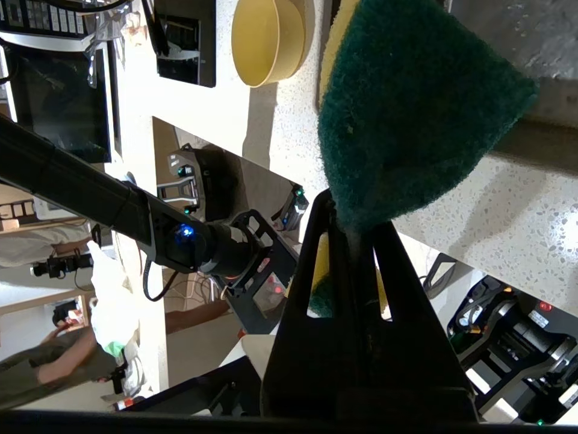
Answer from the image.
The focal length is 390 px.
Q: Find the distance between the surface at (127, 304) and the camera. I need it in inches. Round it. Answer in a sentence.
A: From the lens, the surface at (127, 304) is about 62 in away.
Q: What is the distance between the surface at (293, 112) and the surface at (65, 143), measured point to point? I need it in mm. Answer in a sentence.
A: A string stretched from the surface at (293, 112) to the surface at (65, 143) would measure 1014 mm.
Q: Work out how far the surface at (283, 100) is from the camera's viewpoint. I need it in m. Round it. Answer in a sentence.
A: The surface at (283, 100) lies at roughly 0.55 m from the camera.
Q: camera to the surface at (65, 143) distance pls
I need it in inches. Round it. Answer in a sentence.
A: From where the picture was taken, the surface at (65, 143) is about 49 in away.
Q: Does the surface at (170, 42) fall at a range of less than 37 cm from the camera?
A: No.
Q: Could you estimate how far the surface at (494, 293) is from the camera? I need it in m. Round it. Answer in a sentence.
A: The z-distance from the camera to the surface at (494, 293) is 0.98 m.
